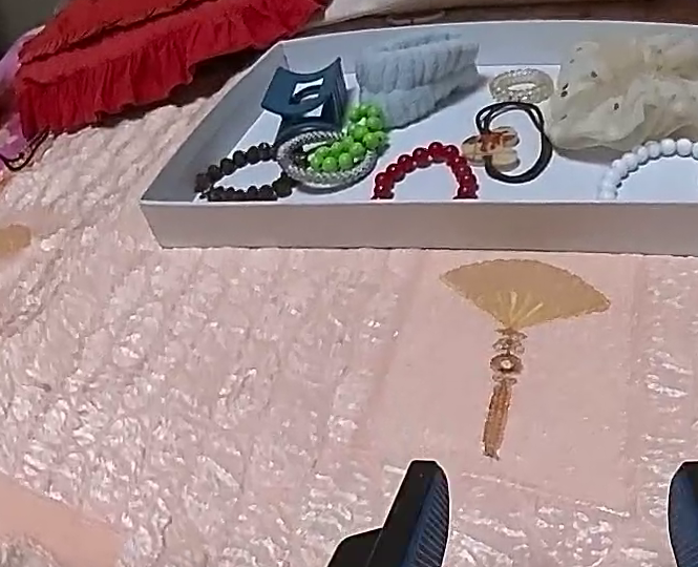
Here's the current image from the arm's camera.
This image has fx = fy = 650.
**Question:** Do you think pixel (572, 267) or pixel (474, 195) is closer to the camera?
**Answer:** Pixel (572, 267)

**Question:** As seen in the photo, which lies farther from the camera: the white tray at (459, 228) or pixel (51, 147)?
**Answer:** Pixel (51, 147)

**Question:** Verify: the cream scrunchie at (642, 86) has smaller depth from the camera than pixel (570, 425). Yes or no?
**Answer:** No

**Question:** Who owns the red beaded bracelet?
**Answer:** I can't tell from the photo.

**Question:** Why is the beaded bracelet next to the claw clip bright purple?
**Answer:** It isn't purple; the bright beaded bracelet by the claw clip is green.

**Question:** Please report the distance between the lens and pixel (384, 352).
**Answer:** 270 mm

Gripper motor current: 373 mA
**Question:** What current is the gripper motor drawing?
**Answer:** 373 mA.

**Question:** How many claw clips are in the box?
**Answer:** Just one.

